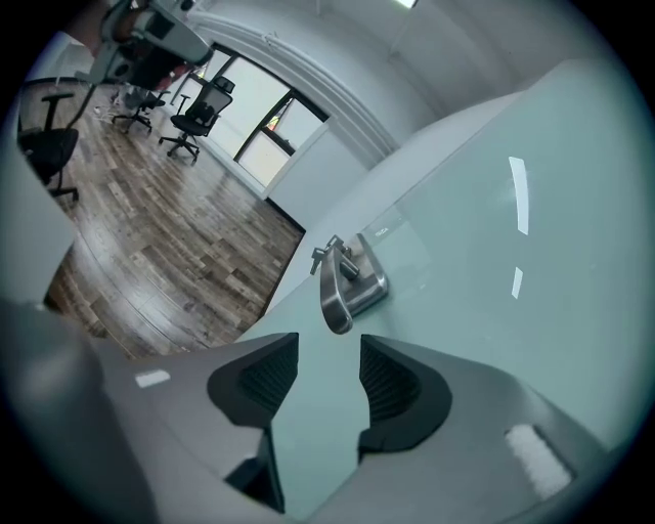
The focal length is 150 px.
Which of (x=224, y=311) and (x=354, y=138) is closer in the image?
(x=224, y=311)

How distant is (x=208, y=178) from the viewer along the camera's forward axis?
63.53 inches

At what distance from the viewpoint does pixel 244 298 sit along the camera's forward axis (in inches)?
45.46

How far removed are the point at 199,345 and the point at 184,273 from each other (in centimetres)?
51.9

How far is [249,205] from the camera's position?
80.13 inches

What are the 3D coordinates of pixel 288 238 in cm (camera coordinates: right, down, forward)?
(-61.8, -31.3, 229.5)

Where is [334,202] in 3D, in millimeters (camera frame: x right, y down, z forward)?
(86, -911, 2362)

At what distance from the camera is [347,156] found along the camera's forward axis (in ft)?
6.621

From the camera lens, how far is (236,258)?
134.4cm

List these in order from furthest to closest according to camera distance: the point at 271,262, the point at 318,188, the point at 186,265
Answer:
the point at 318,188 → the point at 271,262 → the point at 186,265

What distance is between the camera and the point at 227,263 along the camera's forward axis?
4.032 feet

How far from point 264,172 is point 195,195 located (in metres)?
1.335

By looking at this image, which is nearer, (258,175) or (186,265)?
(186,265)

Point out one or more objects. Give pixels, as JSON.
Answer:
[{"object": "handle", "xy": [333, 292]}]

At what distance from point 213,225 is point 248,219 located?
548 mm

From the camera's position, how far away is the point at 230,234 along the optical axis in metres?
1.446

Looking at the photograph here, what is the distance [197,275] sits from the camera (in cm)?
93.9

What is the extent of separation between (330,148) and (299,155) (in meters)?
0.474
